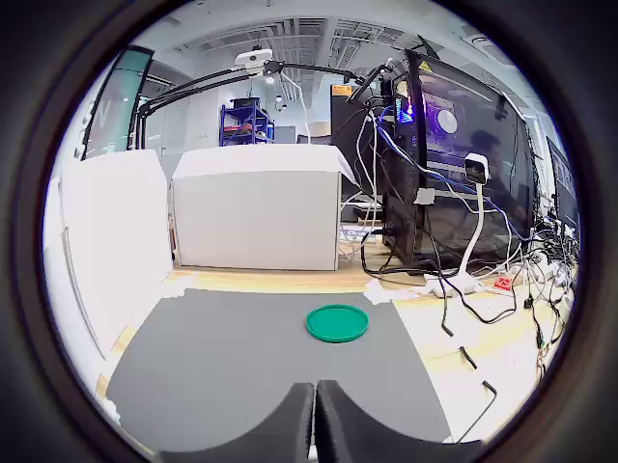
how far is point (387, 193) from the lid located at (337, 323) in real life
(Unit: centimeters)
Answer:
38.3 cm
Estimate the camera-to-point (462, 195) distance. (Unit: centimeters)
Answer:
46.2 cm
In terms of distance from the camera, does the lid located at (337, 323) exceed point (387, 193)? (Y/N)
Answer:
N
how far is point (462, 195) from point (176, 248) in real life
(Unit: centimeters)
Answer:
61.3 cm
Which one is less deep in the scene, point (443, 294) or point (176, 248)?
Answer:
point (443, 294)
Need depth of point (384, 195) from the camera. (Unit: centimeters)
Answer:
65.7 cm
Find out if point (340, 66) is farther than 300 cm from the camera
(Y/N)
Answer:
Y
